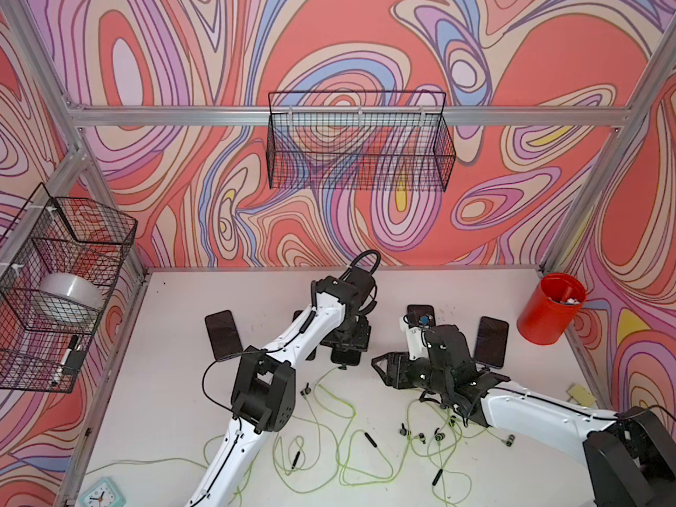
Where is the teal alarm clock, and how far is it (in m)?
(103, 499), 0.815 m
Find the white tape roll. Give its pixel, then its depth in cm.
(61, 293), 74.3 cm
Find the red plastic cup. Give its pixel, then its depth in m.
(557, 298), 1.029 m
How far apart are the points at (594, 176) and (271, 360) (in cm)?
89.5
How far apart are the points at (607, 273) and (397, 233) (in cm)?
51.4
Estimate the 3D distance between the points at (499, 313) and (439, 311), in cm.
15.5
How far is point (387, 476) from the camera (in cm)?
86.6
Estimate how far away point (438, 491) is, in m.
0.85
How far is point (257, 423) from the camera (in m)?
0.68
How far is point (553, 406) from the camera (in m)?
0.56
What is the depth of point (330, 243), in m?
1.21
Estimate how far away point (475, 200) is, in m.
1.10
